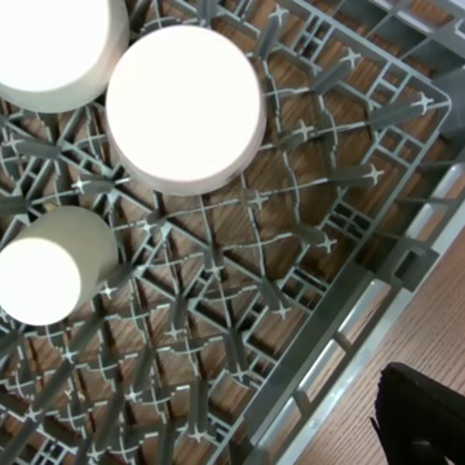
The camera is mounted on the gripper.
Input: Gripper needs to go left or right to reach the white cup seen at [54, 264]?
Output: left
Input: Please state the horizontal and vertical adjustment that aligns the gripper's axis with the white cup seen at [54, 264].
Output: 7.5cm to the left / 5.4cm down
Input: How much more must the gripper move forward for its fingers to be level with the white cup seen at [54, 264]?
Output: 15.3cm
